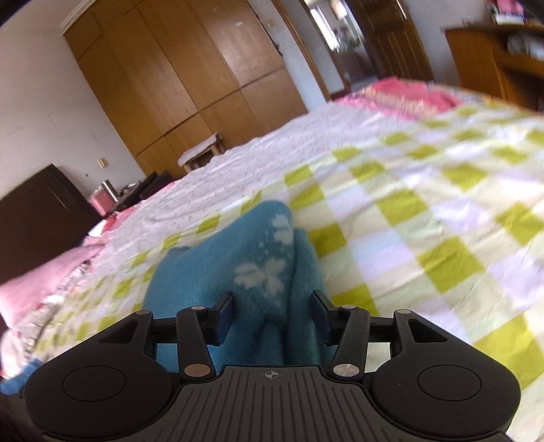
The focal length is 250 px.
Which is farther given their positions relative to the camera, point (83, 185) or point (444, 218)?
point (83, 185)

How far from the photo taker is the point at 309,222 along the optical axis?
0.345 metres

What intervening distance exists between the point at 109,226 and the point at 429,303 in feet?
5.120

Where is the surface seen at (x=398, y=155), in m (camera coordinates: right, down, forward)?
(0.218, -0.139, 0.386)

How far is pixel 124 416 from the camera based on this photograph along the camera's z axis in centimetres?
3.7

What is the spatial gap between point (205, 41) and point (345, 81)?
2557mm

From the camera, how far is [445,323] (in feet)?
0.504

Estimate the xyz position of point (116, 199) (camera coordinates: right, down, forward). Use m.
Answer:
(-1.089, -0.251, 1.522)

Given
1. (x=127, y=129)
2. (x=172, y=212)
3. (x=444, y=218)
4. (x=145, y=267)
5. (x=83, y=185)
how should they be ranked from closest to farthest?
1. (x=444, y=218)
2. (x=145, y=267)
3. (x=172, y=212)
4. (x=83, y=185)
5. (x=127, y=129)

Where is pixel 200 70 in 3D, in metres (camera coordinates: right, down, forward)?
(-0.608, -1.395, 1.751)

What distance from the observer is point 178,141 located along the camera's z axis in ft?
6.932

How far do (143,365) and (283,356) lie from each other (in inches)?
3.04

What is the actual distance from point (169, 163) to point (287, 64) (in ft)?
4.806

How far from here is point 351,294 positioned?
8.96 inches

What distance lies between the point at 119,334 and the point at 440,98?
81.9 cm

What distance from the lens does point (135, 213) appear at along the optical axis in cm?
117.0

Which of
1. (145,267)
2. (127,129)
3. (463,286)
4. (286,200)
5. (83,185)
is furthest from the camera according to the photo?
(127,129)

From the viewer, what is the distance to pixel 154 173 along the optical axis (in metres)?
1.785

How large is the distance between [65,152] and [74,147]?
128mm

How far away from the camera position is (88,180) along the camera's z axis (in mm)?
1574

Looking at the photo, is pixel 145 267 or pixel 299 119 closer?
pixel 145 267

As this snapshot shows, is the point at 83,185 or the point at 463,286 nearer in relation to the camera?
the point at 463,286

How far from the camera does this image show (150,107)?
1.908 meters
